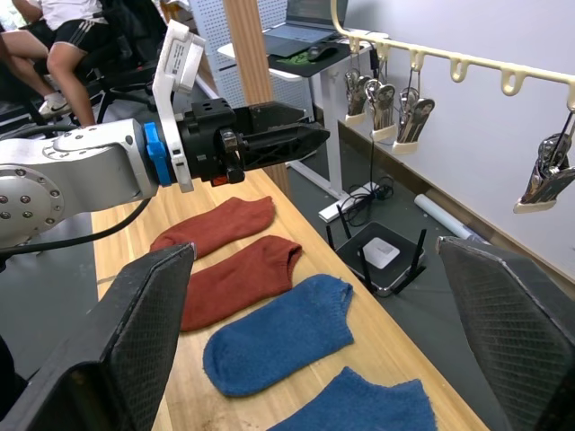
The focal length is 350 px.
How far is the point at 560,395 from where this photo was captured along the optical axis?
0.062 m

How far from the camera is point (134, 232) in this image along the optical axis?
543mm

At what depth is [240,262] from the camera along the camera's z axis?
467 millimetres

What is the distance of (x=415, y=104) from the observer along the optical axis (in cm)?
26.7

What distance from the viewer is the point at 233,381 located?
352 millimetres

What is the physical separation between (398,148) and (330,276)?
0.632 ft

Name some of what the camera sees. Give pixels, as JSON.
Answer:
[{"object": "person", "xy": [81, 45]}]

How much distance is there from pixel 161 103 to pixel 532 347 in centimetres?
25.0

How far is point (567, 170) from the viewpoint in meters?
0.211

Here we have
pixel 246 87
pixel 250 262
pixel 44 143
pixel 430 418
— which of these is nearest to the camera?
pixel 44 143

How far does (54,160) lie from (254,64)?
0.415 meters

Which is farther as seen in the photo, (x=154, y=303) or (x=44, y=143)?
(x=44, y=143)

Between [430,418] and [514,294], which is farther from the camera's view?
[430,418]

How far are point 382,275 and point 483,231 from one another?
1.282 feet

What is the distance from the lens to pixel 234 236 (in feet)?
1.686

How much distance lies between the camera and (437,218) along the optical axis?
1.270 m

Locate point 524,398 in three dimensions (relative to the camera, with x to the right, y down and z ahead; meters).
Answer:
(0.047, 0.036, 0.069)

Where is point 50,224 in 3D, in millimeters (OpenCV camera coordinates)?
(-163, 7, 238)
